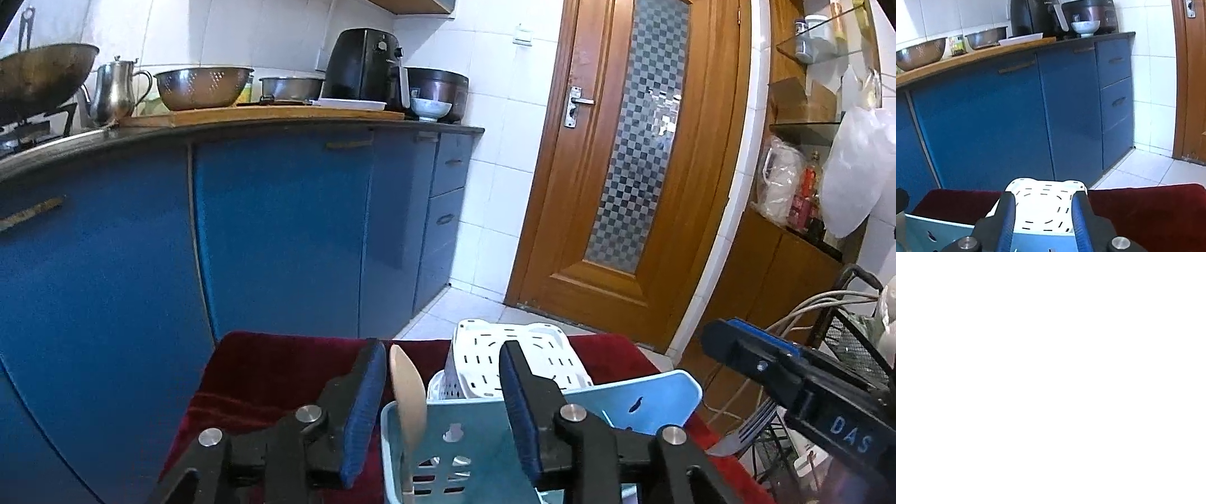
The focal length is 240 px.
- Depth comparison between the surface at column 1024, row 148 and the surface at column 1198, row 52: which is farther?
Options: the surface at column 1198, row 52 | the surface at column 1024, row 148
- the surface at column 1198, row 52
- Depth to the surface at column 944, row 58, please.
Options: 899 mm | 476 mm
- 899 mm
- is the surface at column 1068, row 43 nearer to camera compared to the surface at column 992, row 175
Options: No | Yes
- No
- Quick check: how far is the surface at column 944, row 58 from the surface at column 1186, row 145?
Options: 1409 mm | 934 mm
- 1409 mm
